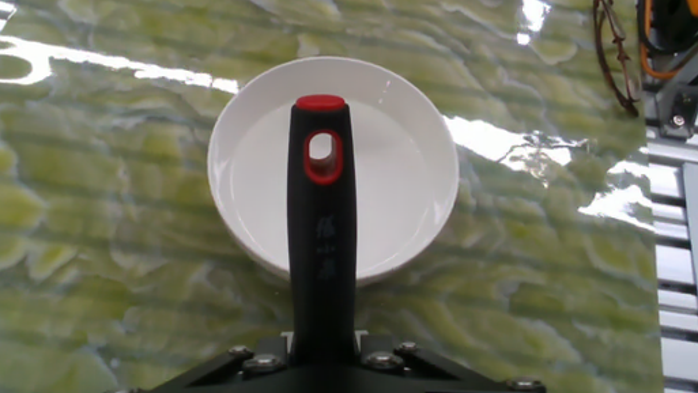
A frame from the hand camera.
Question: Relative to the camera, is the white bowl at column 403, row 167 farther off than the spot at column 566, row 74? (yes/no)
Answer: no

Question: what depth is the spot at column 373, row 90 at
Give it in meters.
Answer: approximately 0.497 meters

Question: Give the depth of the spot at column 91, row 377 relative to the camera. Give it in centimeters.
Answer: approximately 44.7 centimeters

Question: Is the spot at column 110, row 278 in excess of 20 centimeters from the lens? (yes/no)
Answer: yes

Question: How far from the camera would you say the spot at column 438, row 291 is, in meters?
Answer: approximately 0.501 meters

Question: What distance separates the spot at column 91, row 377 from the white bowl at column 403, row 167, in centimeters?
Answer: approximately 28.1 centimeters

